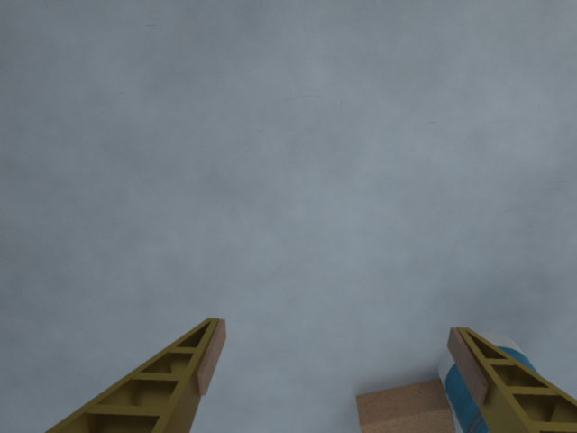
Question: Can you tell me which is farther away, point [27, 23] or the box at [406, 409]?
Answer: box at [406, 409]

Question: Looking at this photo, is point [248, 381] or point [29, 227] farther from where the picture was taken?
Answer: point [248, 381]

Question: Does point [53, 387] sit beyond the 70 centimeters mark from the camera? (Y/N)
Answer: N

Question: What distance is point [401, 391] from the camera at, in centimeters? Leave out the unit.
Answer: 27.3

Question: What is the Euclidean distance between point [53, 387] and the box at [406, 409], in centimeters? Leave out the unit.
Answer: 28.4

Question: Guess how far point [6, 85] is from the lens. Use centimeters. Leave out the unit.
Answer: 21.2

